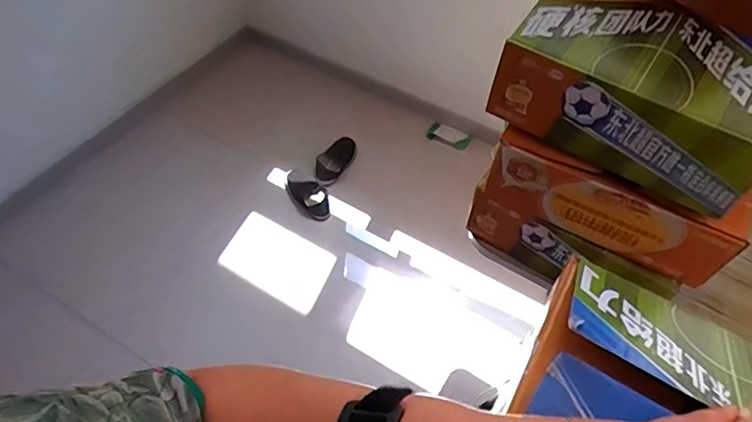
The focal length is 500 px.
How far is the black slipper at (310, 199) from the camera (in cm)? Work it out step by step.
Edge pixels: (287, 174), (330, 215)
Real size across the line of sight ≈ 21.6 cm
Apparent size = √((330 - 287)² + (215 - 174)²) = 59 px
Depth = focal length · real size / apparent size = 500 · 21.6 / 59 = 183.1 cm
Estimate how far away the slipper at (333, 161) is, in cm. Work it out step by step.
Edge pixels: (353, 139), (317, 179)
Real size across the line of sight ≈ 20.6 cm
Apparent size = √((353 - 317)² + (179 - 139)²) = 54 px
Depth = focal length · real size / apparent size = 500 · 20.6 / 54 = 190.7 cm
